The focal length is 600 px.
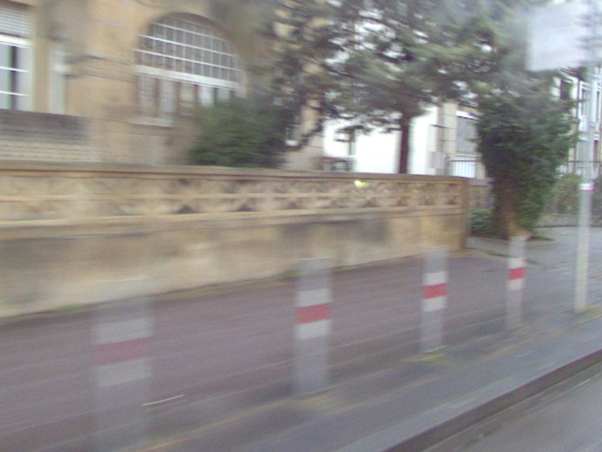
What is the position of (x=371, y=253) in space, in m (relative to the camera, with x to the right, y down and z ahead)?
(1.09, 0.42, 9.68)

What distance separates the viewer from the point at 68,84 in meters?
10.4

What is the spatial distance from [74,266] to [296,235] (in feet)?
10.9

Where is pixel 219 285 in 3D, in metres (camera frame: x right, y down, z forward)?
(-0.97, 0.67, 7.07)

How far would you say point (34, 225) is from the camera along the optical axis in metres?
5.35

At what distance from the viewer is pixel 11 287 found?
5209 mm

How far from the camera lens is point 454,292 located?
7.60m

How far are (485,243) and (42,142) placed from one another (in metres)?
8.92

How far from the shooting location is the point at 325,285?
24.8 ft

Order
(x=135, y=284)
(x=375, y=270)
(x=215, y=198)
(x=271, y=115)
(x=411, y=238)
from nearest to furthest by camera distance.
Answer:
(x=135, y=284) < (x=215, y=198) < (x=375, y=270) < (x=411, y=238) < (x=271, y=115)

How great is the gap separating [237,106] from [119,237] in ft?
19.7

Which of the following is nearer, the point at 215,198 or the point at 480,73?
the point at 215,198

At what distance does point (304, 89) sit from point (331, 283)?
14.1 ft

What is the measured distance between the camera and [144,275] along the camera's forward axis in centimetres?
635

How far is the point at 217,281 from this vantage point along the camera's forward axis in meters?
7.17

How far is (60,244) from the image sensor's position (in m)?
5.55

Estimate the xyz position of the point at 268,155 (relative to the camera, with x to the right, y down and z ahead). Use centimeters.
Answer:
(-68, -140, 1242)

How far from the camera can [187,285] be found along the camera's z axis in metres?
6.78

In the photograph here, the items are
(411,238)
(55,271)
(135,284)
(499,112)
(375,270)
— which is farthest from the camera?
(499,112)

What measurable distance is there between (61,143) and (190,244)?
4.20 m

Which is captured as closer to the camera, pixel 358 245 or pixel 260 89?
pixel 358 245

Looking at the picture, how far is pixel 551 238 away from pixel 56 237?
485 inches

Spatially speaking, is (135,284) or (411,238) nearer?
(135,284)
